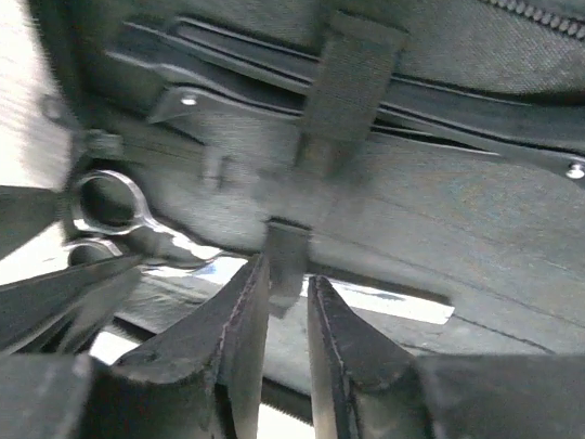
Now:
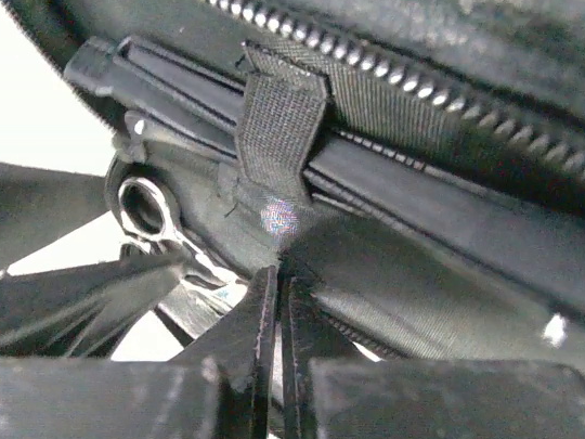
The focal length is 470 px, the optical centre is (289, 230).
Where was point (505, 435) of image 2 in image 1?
on the gripper
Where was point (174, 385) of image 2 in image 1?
on the gripper
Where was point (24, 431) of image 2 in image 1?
on the gripper
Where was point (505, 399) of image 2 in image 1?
on the gripper
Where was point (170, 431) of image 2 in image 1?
on the gripper
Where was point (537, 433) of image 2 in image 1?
on the gripper
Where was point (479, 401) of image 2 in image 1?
on the gripper
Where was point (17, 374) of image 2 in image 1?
on the gripper
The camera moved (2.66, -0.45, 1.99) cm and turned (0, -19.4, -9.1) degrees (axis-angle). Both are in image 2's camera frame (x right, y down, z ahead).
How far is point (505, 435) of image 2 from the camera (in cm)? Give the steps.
Match in image 1: it moves with the camera, so can't triangulate
Depth ~ 3.1 cm
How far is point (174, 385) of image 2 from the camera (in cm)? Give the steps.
Match in image 1: it moves with the camera, so can't triangulate
Depth ~ 3.4 cm
